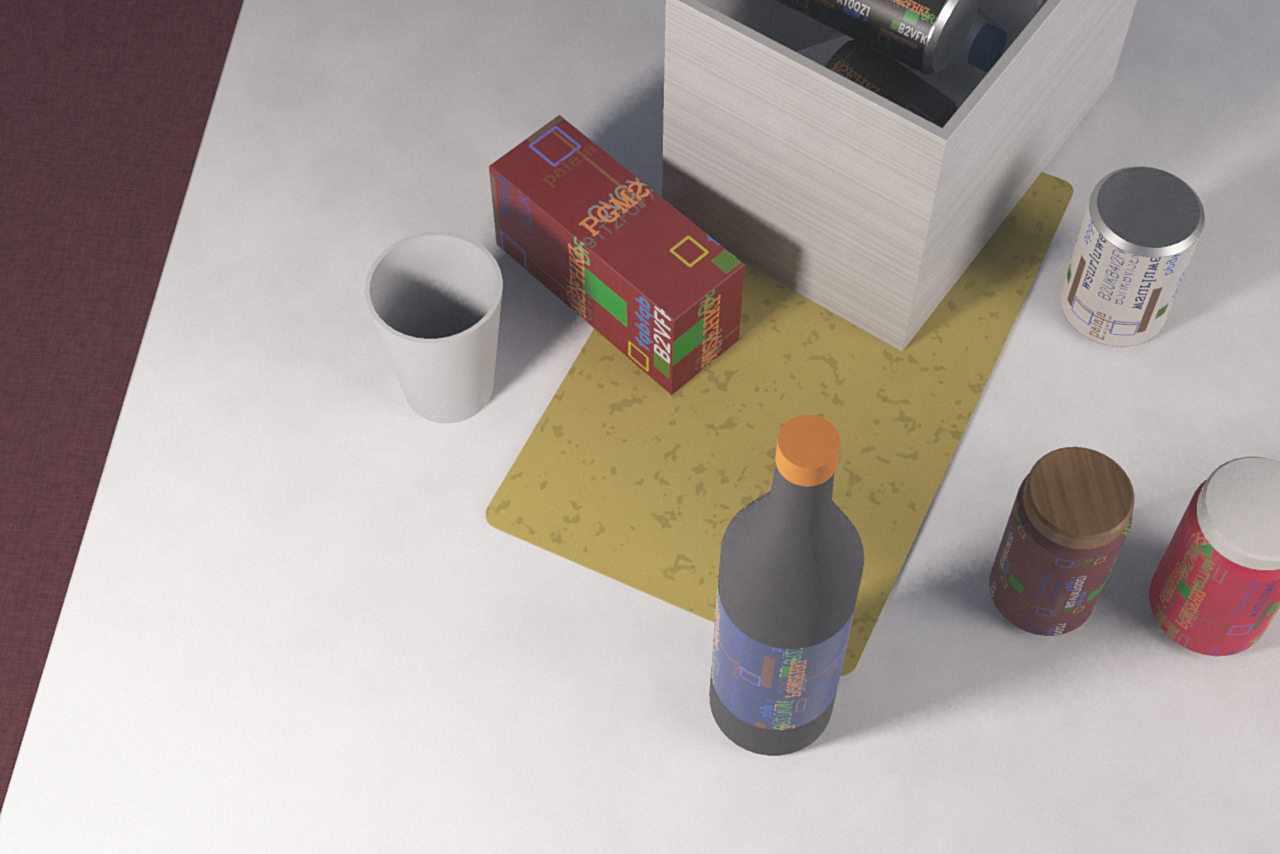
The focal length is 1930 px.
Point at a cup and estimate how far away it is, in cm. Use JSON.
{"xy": [437, 306], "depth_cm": 127.7}
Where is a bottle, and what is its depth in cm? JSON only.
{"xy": [785, 600], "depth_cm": 99.4}
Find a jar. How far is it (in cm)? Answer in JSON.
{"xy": [1061, 540], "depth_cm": 110.3}
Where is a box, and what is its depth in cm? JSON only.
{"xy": [617, 253], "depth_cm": 124.7}
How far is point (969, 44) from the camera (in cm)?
131.7
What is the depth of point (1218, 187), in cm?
139.2
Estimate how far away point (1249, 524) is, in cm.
110.0
